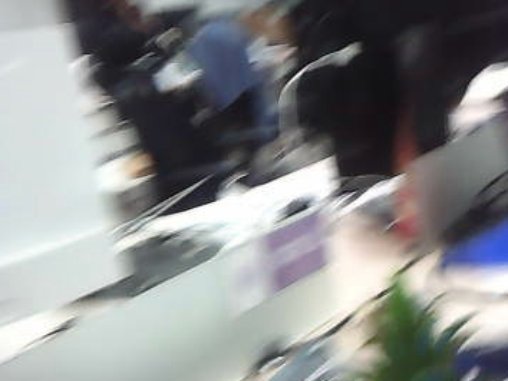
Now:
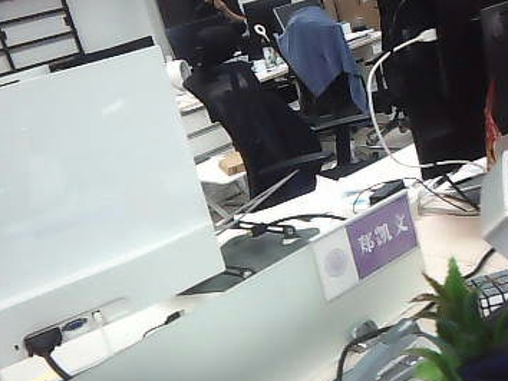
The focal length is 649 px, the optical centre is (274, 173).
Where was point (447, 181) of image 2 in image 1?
[359, 197]
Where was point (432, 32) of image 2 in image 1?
[351, 50]
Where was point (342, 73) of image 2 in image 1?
[247, 90]
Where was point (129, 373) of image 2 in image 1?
out of view
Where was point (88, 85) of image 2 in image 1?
out of view
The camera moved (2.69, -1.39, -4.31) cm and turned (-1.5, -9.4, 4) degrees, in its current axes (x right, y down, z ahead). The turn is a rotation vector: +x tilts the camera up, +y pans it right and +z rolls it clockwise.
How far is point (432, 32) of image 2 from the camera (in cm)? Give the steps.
In image 1: (351, 50)
Lens distortion: small
With the camera's turn undone = (351, 50) rotated by (1.5, 9.4, -4) degrees = (453, 19)
Shift in x = 453 − 432 = 21 px
Pixels from centre = 453 − 274 = 179 px
Depth = (focal length × move right − pixels from centre × move ahead) ÷ shift = (649 × 2.69 − 179 × (-4.31)) ÷ 21 = (1745.81 − (-771.49)) ÷ 21 = 2517.3 ÷ 21 = 119.9 cm
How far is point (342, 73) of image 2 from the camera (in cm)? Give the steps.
In image 1: (247, 90)
Lens distortion: small
With the camera's turn undone = (247, 90) rotated by (1.5, 9.4, -4) degrees = (347, 70)
Shift in x = 347 − 342 = 5 px, too small to triangulate
Depth by eye ≈ 376.0 cm
